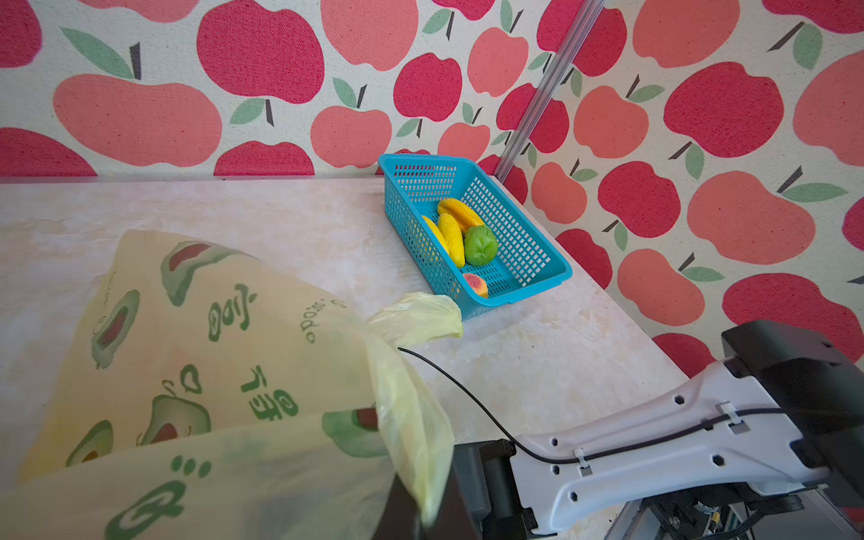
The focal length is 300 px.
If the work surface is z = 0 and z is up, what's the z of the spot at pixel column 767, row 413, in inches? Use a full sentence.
Relative to the work surface, the height of the spot at pixel column 767, row 413 is 10.8 inches.
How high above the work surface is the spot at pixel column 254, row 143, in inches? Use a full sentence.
The spot at pixel column 254, row 143 is 1.7 inches above the work surface.
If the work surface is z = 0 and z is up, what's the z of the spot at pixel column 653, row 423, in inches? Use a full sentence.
The spot at pixel column 653, row 423 is 8.7 inches above the work surface.
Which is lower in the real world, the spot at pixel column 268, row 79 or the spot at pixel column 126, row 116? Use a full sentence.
The one that's lower is the spot at pixel column 126, row 116.
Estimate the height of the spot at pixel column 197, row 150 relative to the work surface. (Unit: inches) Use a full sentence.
Relative to the work surface, the height of the spot at pixel column 197, row 150 is 1.1 inches.
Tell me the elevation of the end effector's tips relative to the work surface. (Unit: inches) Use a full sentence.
The tool tip's height over the work surface is 11.1 inches.
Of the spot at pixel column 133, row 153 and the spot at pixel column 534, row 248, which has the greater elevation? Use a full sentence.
The one that's higher is the spot at pixel column 534, row 248.
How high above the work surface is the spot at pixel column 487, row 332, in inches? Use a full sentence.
Measured up from the work surface, the spot at pixel column 487, row 332 is at 0.0 inches.
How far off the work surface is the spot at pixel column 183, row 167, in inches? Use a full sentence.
Measured up from the work surface, the spot at pixel column 183, row 167 is at 0.0 inches.
